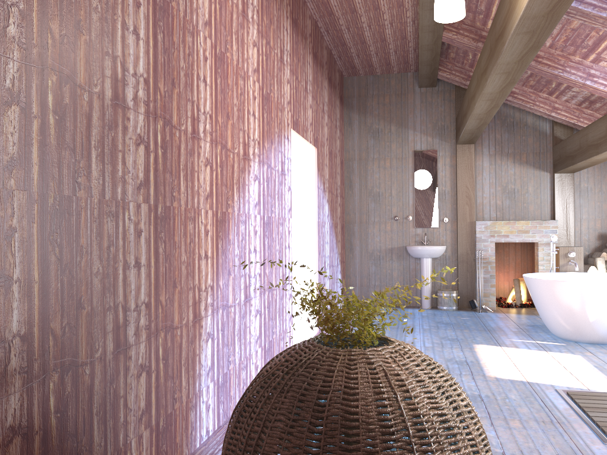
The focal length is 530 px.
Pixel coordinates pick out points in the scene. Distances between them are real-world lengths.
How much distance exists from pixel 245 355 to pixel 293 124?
237 centimetres

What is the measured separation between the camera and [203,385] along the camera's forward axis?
115 inches

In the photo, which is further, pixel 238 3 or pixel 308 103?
pixel 308 103

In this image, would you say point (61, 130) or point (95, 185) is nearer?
point (61, 130)

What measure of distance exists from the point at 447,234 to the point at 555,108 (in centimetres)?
229

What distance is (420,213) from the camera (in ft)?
26.5

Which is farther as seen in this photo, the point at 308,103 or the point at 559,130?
the point at 559,130

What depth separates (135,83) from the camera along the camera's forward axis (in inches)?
88.9

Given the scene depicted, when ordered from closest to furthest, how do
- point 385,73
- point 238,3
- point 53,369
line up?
point 53,369 < point 238,3 < point 385,73

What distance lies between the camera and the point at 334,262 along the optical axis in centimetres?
728

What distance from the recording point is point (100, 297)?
78.5 inches

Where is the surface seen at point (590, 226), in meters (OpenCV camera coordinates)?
(4.16, -0.01, 7.62)

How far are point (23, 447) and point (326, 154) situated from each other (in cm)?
559

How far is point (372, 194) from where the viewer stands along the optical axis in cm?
826

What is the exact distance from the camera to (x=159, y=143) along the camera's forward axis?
2.46 metres

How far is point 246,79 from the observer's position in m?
3.73

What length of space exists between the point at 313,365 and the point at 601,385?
3.15 metres

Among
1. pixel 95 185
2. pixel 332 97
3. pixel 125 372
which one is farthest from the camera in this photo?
pixel 332 97

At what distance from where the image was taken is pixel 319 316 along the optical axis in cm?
180

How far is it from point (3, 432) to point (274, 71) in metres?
3.54

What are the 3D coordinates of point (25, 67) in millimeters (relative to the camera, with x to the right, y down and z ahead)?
(-861, -496, 1626)

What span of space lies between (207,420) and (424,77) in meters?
6.07

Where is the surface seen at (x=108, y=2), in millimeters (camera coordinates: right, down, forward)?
(-768, -885, 2068)
